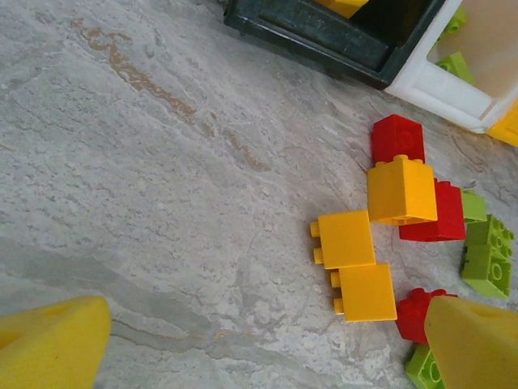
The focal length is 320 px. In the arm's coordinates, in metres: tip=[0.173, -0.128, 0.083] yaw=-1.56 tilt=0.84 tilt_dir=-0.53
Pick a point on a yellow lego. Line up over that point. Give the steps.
Yellow lego: at (400, 184)
Spot straight below the gripper: (192, 298)
Gap right in the picture ~ 0.125 m
Gap up in the picture ~ 0.068 m
Picture right, in the arm's axes = (cos(yaw), sin(yaw)) = (cos(-1.56), sin(-1.56)) = (0.011, -1.000)
Picture up, in the arm's axes = (-sin(yaw), cos(yaw)) = (1.000, 0.011)
Move = gap right * picture right + gap up * picture up = 0.125 * (0.011, -1.000) + 0.068 * (1.000, 0.011) = (0.069, -0.124) m
New position = tip + move = (0.173, -0.128) + (0.069, -0.124) = (0.242, -0.252) m
Distance to move = sqrt(0.069**2 + (-0.124)**2) = 0.142 m
Lined up already (within 0.02 m)? 0.142 >= 0.02, so no
